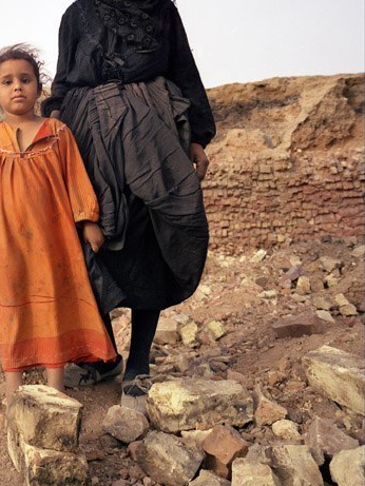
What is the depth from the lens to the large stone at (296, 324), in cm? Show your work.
Opposite edges: (272, 332), (329, 322)
Real span across the line of sight ≈ 39.0 cm
Span in pixels = sqrt((329 - 272)^2 + (332 - 322)^2) = 58 px
Focal length ≈ 570 px
Distance from the camera = focal length * real span / span in pixels = 570 * 39.0 / 58 = 383.3 cm
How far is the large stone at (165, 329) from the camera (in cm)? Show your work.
Opposite edges: (164, 316), (164, 345)
Real span across the line of sight ≈ 21.8 cm
Span in pixels = 345 - 316 = 29 px
Distance from the camera = focal length * real span / span in pixels = 570 * 21.8 / 29 = 428.5 cm
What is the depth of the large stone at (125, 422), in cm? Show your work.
Opposite edges: (106, 413), (144, 434)
Real span across the line of sight ≈ 18.4 cm
Span in pixels = sqrt((144 - 106)^2 + (434 - 413)^2) = 43 px
Distance from the camera = focal length * real span / span in pixels = 570 * 18.4 / 43 = 243.9 cm
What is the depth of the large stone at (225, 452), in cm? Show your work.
Opposite edges: (235, 430), (208, 469)
Real span across the line of sight ≈ 17.9 cm
Span in pixels = sqrt((235 - 208)^2 + (469 - 430)^2) = 47 px
Distance from the camera = focal length * real span / span in pixels = 570 * 17.9 / 47 = 217.1 cm
